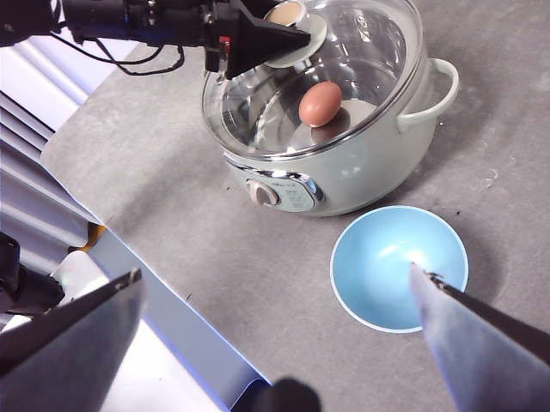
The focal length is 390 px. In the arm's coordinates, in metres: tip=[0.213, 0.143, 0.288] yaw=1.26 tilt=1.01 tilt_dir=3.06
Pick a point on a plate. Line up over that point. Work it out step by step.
Plate: pixel (343, 283)
Where the gripper would land: (384, 398)
Error right in the picture ≈ -0.021 m
Error up in the picture ≈ 0.097 m
Picture right, in the arm's axes = (cos(yaw), sin(yaw)) = (cos(1.26), sin(1.26)) = (0.306, 0.952)
Picture up, in the arm's axes = (-sin(yaw), cos(yaw)) = (-0.952, 0.306)
Move = error right × picture right + error up × picture up = -0.021 × (0.306, 0.952) + 0.097 × (-0.952, 0.306) = (-0.099, 0.010) m
Target = tip + move = (0.213, 0.143) + (-0.099, 0.010) = (0.114, 0.153) m
Length of the move = √((-0.099)² + 0.010²) = 0.100 m
Lined up before the move (within 0.02 m)? 0.100 ≥ 0.02, so no
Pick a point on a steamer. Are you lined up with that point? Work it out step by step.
Steamer: pixel (361, 172)
Where the gripper would land: (384, 398)
Error right in the picture ≈ 0.017 m, ignoring height (the point only appears left of the landing spot because of the viewpoint)
Error up in the picture ≈ 0.182 m
Picture right, in the arm's axes = (cos(yaw), sin(yaw)) = (cos(1.26), sin(1.26)) = (0.306, 0.952)
Picture up, in the arm's axes = (-sin(yaw), cos(yaw)) = (-0.952, 0.306)
Move = error right × picture right + error up × picture up = 0.017 × (0.306, 0.952) + 0.182 × (-0.952, 0.306) = (-0.168, 0.072) m
Target = tip + move = (0.213, 0.143) + (-0.168, 0.072) = (0.045, 0.215) m
Length of the move = √((-0.168)² + 0.072²) = 0.183 m
Lined up (within 0.02 m)? 0.183 ≥ 0.02, so no
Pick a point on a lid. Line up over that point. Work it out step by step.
Lid: pixel (379, 51)
Where the gripper would land: (384, 398)
Error right in the picture ≈ 0.055 m
Error up in the picture ≈ 0.339 m
Picture right, in the arm's axes = (cos(yaw), sin(yaw)) = (cos(1.26), sin(1.26)) = (0.306, 0.952)
Picture up, in the arm's axes = (-sin(yaw), cos(yaw)) = (-0.952, 0.306)
Move = error right × picture right + error up × picture up = 0.055 × (0.306, 0.952) + 0.339 × (-0.952, 0.306) = (-0.306, 0.156) m
Target = tip + move = (0.213, 0.143) + (-0.306, 0.156) = (-0.093, 0.299) m
Length of the move = √((-0.306)² + 0.156²) = 0.343 m
Lined up before the move (within 0.02 m)? 0.343 ≥ 0.02, so no
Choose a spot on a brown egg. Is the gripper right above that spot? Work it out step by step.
Brown egg: pixel (320, 103)
Where the gripper would land: (384, 398)
Error right in the picture ≈ -0.019 m
Error up in the picture ≈ 0.290 m
Picture right, in the arm's axes = (cos(yaw), sin(yaw)) = (cos(1.26), sin(1.26)) = (0.306, 0.952)
Picture up, in the arm's axes = (-sin(yaw), cos(yaw)) = (-0.952, 0.306)
Move = error right × picture right + error up × picture up = -0.019 × (0.306, 0.952) + 0.290 × (-0.952, 0.306) = (-0.282, 0.071) m
Target = tip + move = (0.213, 0.143) + (-0.282, 0.071) = (-0.069, 0.214) m
Length of the move = √((-0.282)² + 0.071²) = 0.291 m
Lined up (within 0.02 m)? 0.291 ≥ 0.02, so no
